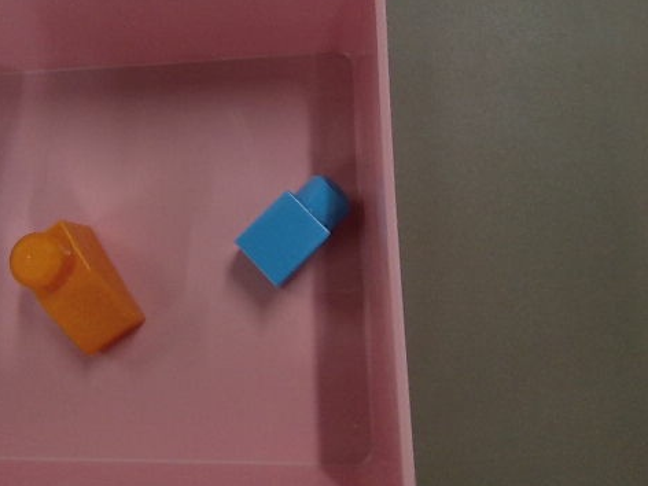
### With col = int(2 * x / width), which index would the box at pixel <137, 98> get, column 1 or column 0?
column 0

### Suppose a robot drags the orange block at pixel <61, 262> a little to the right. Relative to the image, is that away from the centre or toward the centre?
toward the centre

